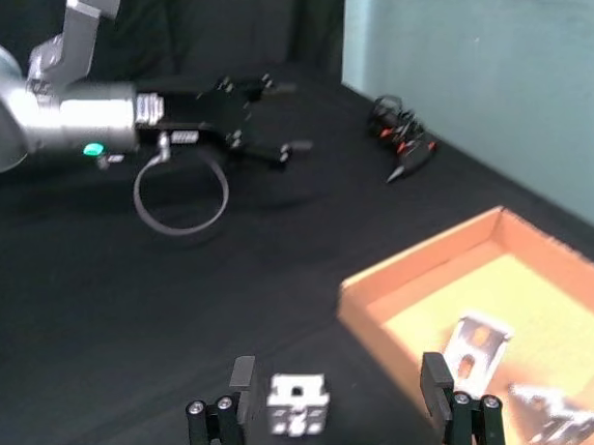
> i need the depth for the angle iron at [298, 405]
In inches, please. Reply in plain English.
Looking through the camera, the angle iron at [298, 405] is about 9.4 inches away.
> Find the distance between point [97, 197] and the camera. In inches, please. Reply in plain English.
The distance from the camera to point [97, 197] is 18.1 inches.
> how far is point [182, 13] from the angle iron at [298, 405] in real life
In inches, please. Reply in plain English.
In the real scene, the angle iron at [298, 405] and point [182, 13] are separated by 30.6 inches, point to point.
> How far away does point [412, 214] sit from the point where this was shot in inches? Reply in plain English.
The camera is separated from point [412, 214] by 17.9 inches.
